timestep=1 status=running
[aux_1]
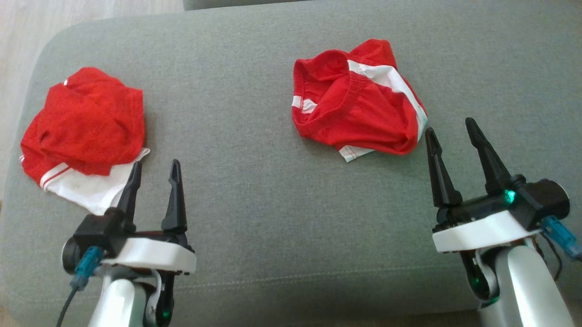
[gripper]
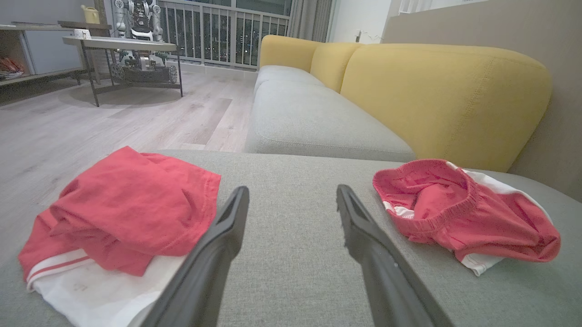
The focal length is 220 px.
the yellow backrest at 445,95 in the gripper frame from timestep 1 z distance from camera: 66.4 cm.
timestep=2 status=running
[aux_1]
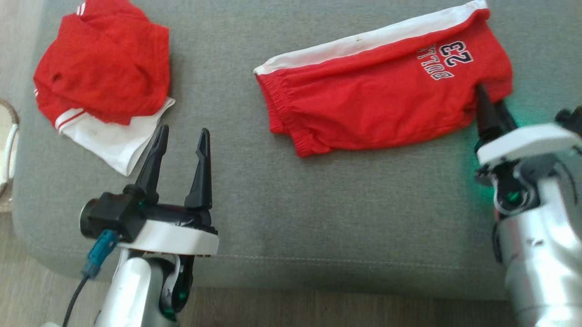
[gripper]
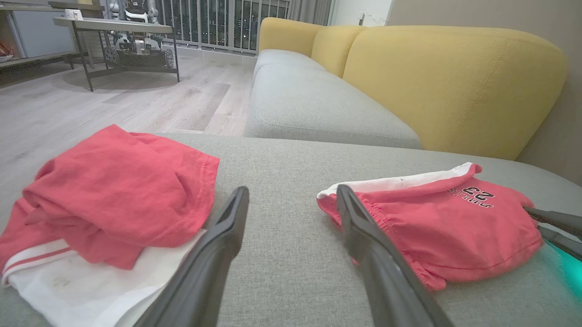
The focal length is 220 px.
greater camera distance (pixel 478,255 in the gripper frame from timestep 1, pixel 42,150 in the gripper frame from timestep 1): Pixel 42,150 in the gripper frame from timestep 1.
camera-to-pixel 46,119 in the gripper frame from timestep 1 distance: 128.0 cm.
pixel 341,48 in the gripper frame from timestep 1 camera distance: 165.3 cm.
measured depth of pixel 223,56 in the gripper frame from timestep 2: 303.2 cm.
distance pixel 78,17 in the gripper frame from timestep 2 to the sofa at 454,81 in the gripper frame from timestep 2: 204.5 cm.
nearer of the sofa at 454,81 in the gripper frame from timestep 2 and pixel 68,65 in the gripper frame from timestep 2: The sofa at 454,81 in the gripper frame from timestep 2.
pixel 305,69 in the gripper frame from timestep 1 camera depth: 244.4 cm.
